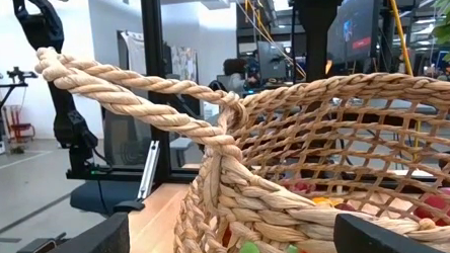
For the fingertips to be even with the basket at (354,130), the arm must advance 28 centimetres.
To line the gripper up with the basket, it needs to move 16 centimetres to the right.
